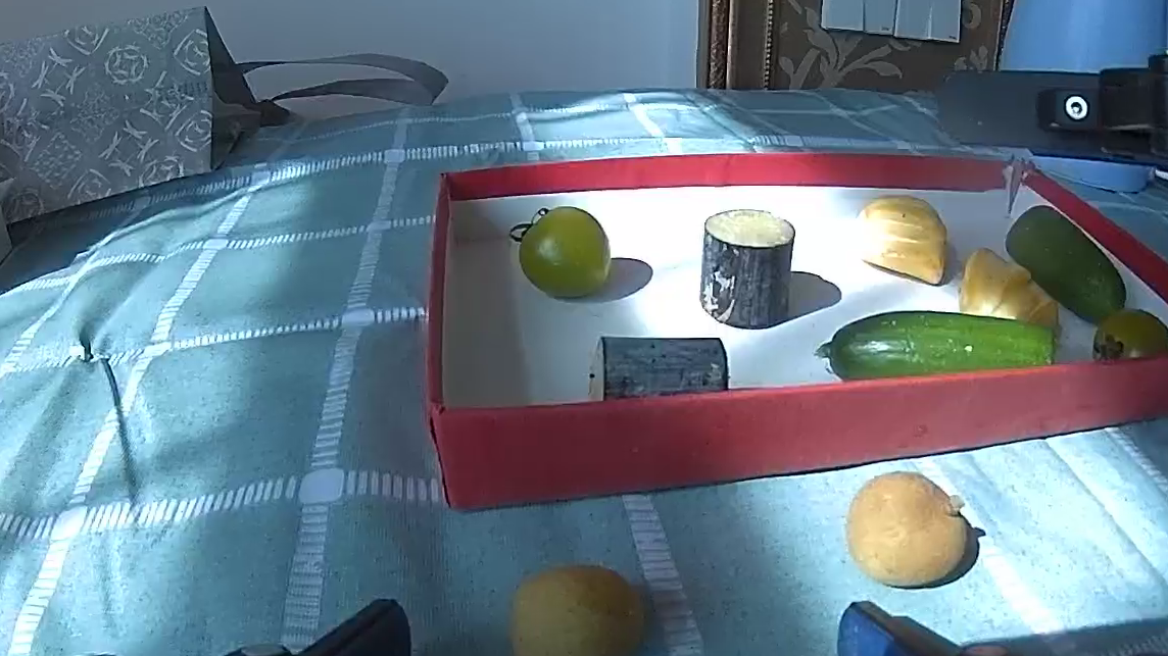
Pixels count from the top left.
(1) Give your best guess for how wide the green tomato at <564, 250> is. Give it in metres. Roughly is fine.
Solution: 0.03m.
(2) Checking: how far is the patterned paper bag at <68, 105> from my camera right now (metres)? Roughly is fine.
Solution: 0.37m.
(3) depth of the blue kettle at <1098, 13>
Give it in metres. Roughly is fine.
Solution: 0.43m.
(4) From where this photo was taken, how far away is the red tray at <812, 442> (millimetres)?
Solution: 206mm.
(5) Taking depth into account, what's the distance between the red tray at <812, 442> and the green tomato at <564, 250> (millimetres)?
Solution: 123mm.
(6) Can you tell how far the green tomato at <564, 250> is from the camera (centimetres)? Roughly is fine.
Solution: 28cm.
